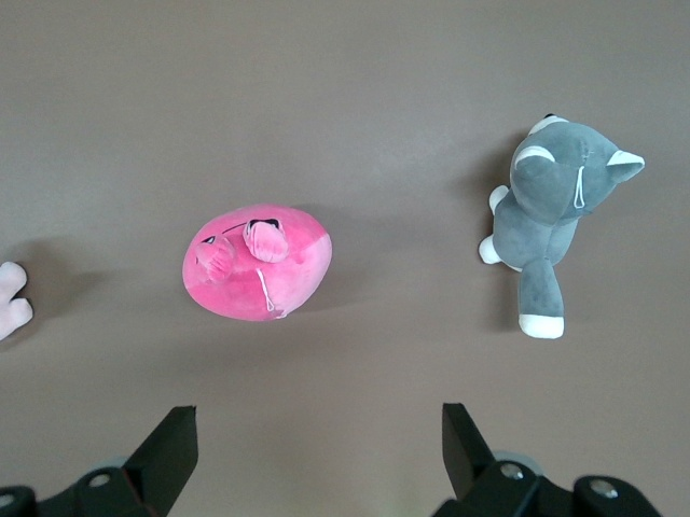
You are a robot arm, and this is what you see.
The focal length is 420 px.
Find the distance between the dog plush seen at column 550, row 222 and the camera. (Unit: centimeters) 49.7 cm or so.
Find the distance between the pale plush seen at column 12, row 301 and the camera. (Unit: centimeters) 60.0 cm or so.
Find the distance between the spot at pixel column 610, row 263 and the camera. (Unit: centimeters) 61.6 cm or so.
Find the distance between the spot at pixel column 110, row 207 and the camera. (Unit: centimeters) 60.4 cm or so.
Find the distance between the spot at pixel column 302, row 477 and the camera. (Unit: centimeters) 66.0 cm or so.
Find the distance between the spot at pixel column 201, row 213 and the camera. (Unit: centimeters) 60.5 cm or so.
